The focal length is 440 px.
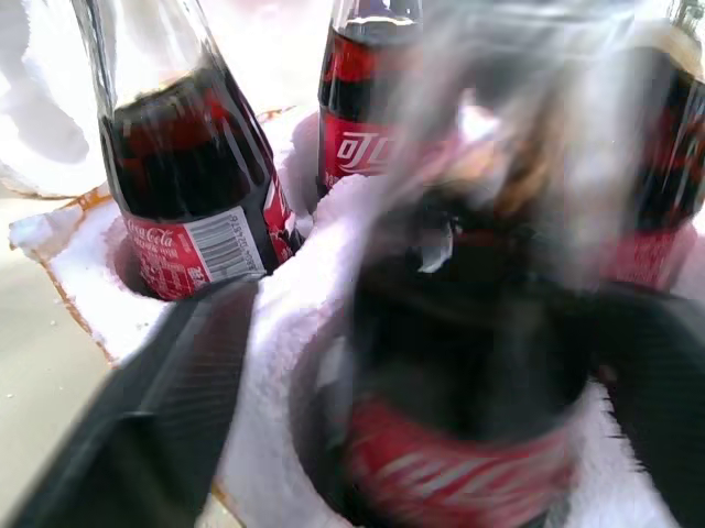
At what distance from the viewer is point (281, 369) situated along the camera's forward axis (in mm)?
92

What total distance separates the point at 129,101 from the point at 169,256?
44 millimetres

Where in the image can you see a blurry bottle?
(474, 362)

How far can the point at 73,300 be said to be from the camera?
12.1cm

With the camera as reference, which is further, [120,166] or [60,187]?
[60,187]

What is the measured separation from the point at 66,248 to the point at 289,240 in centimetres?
7.2

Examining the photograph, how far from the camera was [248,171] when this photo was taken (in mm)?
131

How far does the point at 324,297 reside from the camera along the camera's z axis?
0.100 m

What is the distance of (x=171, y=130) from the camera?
0.392ft

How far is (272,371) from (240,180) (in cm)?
6.3

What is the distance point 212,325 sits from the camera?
2.79 inches

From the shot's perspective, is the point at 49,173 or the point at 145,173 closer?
the point at 145,173

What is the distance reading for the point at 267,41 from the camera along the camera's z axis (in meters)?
0.278

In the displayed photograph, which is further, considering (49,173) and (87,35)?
(49,173)

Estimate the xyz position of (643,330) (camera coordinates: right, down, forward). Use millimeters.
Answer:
(50, 11, 73)

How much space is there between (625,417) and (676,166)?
0.066m

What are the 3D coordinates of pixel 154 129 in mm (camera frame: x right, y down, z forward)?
(-53, -37, 119)

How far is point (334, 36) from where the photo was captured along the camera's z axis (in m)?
0.152
